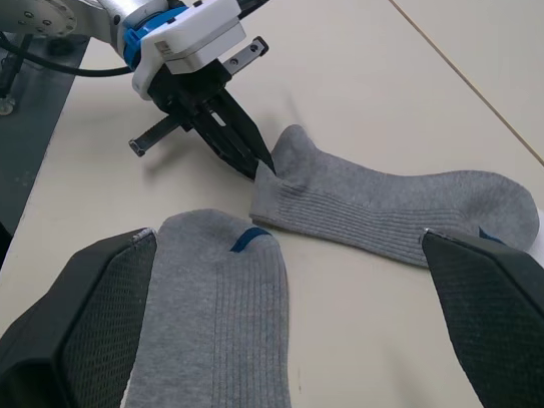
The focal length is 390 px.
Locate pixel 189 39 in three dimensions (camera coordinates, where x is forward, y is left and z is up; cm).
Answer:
(20.6, 4.4, 8.8)

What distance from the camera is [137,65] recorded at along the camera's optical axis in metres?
0.260

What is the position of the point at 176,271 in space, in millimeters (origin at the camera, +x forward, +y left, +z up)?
(223, 55, -39)

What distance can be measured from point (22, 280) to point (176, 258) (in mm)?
90

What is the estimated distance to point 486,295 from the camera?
0.251 ft

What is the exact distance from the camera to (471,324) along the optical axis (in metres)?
0.082

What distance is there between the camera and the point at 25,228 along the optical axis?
247 millimetres

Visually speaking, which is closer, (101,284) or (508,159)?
(101,284)

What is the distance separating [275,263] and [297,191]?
0.199 feet

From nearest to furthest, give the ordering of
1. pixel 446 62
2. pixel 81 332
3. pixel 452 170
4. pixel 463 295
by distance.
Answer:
pixel 81 332 < pixel 463 295 < pixel 452 170 < pixel 446 62

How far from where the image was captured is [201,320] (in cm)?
20.2

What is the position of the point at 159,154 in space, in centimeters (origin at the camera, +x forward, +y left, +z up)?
(29.9, 8.6, 3.8)

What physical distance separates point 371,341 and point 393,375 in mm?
19

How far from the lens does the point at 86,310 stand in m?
0.063

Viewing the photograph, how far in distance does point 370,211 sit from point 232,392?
0.142 metres

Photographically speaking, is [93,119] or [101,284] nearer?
[101,284]

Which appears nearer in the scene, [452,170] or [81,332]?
[81,332]

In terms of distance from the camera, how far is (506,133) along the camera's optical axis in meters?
0.329

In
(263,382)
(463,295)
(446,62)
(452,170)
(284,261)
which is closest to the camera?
(463,295)

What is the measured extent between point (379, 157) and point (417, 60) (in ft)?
0.580

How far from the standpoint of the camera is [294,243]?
243mm

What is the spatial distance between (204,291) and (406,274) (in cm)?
11.7

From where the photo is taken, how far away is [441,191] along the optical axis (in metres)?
0.262
